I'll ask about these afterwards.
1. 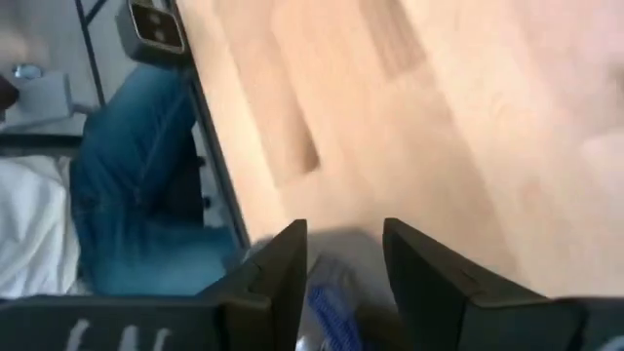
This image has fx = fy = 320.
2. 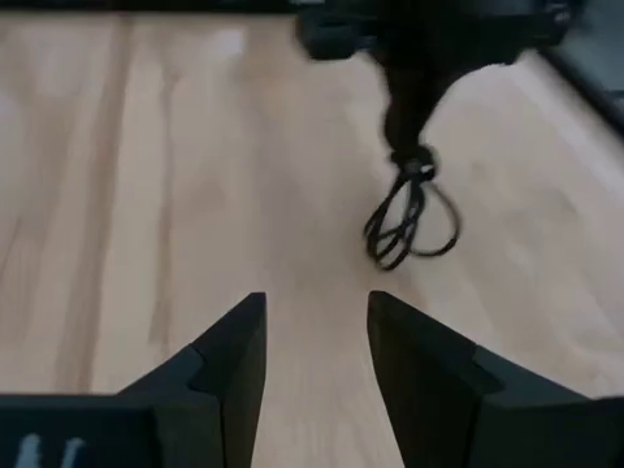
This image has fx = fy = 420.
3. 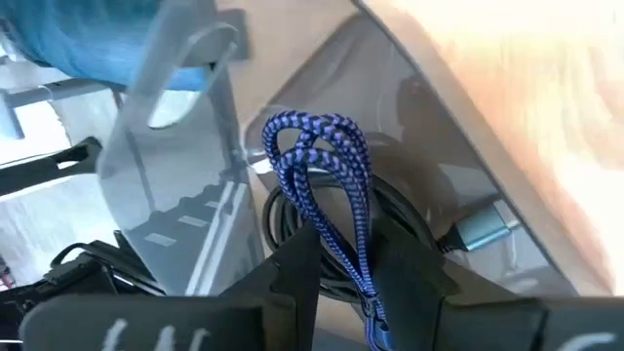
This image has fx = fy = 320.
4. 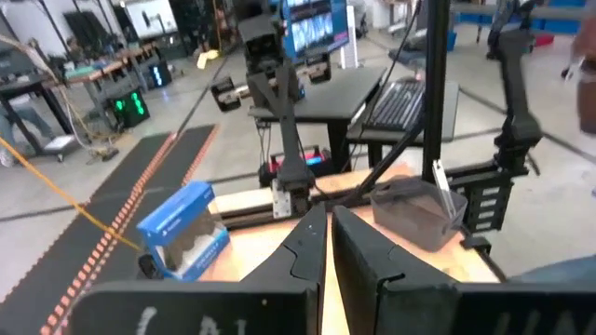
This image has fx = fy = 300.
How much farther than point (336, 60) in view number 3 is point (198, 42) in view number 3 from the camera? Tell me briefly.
Depth difference is 3.0 cm.
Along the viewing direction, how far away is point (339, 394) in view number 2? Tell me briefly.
It's 26.9 cm away.
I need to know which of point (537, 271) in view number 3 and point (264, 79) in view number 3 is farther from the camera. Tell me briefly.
Point (264, 79) in view number 3 is more distant.
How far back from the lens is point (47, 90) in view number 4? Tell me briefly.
372.7 cm, roughly.
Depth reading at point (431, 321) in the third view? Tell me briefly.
I'd say 6.2 cm.
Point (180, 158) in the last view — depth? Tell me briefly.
Looks like 328.1 cm.
